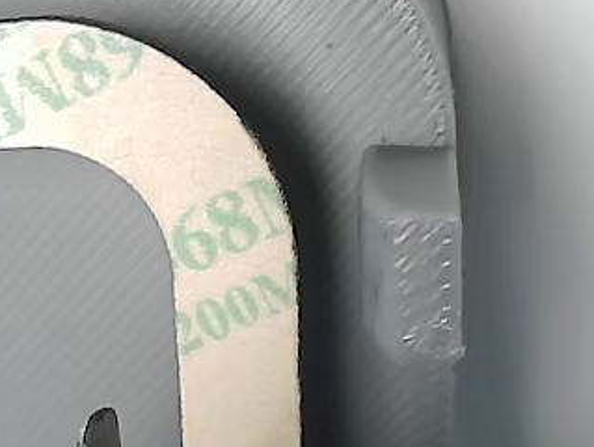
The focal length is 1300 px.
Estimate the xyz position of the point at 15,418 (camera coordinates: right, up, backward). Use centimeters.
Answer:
(-3.1, -2.1, -13.8)

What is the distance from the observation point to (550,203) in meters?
0.170

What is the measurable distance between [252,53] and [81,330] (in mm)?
36

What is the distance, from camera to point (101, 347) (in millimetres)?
134

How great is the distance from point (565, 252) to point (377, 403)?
55 millimetres

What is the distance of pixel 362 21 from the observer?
11.5 cm

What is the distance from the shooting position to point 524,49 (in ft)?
0.537

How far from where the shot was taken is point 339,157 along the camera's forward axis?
120 millimetres

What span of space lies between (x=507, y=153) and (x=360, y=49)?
0.057m

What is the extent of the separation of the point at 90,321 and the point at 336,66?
1.51 inches

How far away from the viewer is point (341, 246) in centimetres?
12.2

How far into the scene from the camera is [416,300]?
0.328ft

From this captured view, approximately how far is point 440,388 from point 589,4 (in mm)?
62

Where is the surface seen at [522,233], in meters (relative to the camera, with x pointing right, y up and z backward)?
(0.030, -0.001, -0.172)

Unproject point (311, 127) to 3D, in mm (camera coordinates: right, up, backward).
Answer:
(1, 9, -119)

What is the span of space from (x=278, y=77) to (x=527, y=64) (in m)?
0.057

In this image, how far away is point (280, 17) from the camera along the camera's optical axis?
0.116 meters

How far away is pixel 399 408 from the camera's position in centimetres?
12.6
